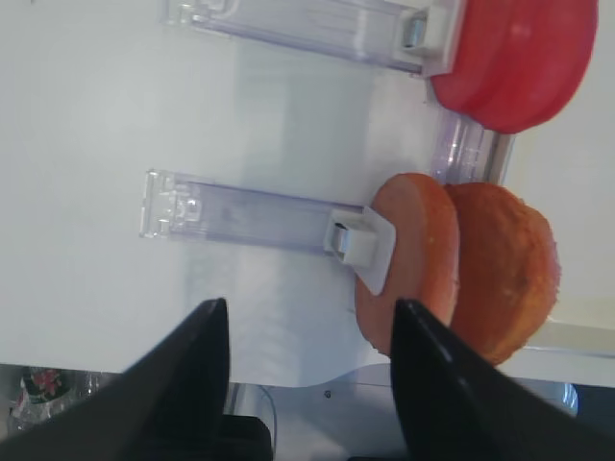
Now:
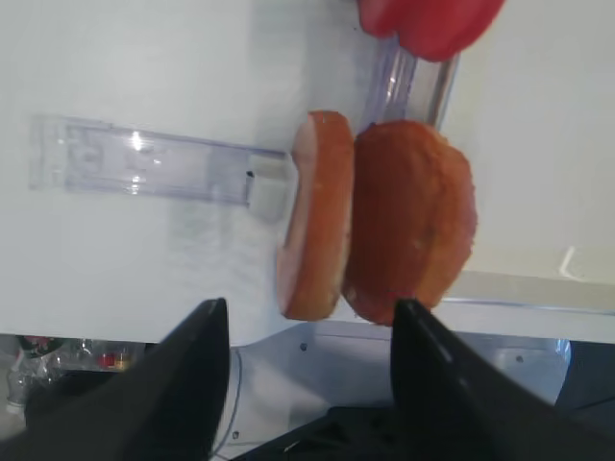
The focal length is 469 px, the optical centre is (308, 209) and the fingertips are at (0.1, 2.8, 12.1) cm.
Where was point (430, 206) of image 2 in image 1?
[521, 259]
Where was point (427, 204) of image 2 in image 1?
[517, 257]
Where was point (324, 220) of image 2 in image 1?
[438, 269]
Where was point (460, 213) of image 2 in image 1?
[548, 265]
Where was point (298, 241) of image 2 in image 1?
[408, 288]
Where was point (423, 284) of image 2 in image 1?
[515, 329]
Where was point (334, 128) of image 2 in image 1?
[434, 189]
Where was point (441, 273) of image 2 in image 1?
[532, 319]
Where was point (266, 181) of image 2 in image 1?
[358, 232]
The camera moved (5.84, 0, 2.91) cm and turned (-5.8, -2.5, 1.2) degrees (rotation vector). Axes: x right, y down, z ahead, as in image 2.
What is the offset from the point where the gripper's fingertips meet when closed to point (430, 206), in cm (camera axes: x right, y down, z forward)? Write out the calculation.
Match in image 1: (521, 259)
Lens distortion: small
Without the rotation = (521, 259) rotated by (5.8, 2.5, -1.2) degrees = (546, 207)
Shift in x = 546 - 430 = 116 px
Pixels from centre = 546 - 308 = 238 px
Depth = (focal length * move right - pixels from centre * move ahead) / shift = (469 * 5.84 - 238 * 2.91) / 116 = (2738.96 - 692.58) / 116 = 2046.38 / 116 = 17.6 cm
Right of the camera = (x - centre x) * depth / focal length = (430 - 308) * 17.6 / 469 = 4.6 cm
Down from the camera = (y - centre y) * depth / focal length = (206 - 209) * 17.6 / 469 = -0.1 cm
From the fingertips = (right, down, depth) - fingertips = (4.6, -0.1, 17.6) - (0.1, 2.8, 12.1) = (4.5, -2.9, 5.5) cm
Would the fingertips close on that exact spot? no
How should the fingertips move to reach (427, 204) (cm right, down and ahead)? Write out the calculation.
Match in image 1: (517, 257)
Lens distortion: small
Without the rotation = (517, 257) rotated by (5.8, 2.5, -1.2) degrees = (541, 205)
Shift in x = 541 - 427 = 114 px
Pixels from centre = 541 - 308 = 233 px
Depth = (focal length * move right - pixels from centre * move ahead) / shift = (469 * 5.84 - 233 * 2.91) / 114 = (2738.96 - 678.03) / 114 = 2060.93 / 114 = 18.1 cm
Right of the camera = (x - centre x) * depth / focal length = (427 - 308) * 18.1 / 469 = 4.6 cm
Down from the camera = (y - centre y) * depth / focal length = (204 - 209) * 18.1 / 469 = -0.2 cm
From the fingertips = (right, down, depth) - fingertips = (4.6, -0.2, 18.1) - (0.1, 2.8, 12.1) = (4.5, -3.0, 6.0) cm
Would the fingertips close on that exact spot? no
